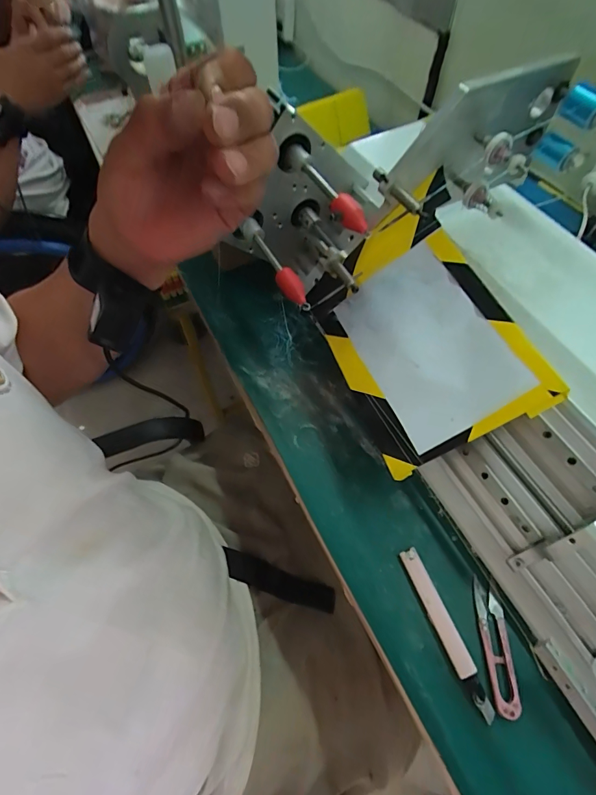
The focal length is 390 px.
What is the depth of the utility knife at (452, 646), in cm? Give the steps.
Edges: (406, 550), (492, 722)
Real span across the view: about 16.4 cm
Span in the image = sqrt((492 - 406)^2 + (722 - 550)^2) = 192 px
Distance from the camera = focal length * real span / span in the image = 390 * 16.4 / 192 = 33.3 cm
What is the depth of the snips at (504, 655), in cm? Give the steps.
Edges: (478, 580), (507, 720)
Real span across the view: about 12.2 cm
Span in the image = sqrt((507 - 478)^2 + (720 - 580)^2) = 143 px
Distance from the camera = focal length * real span / span in the image = 390 * 12.2 / 143 = 33.3 cm
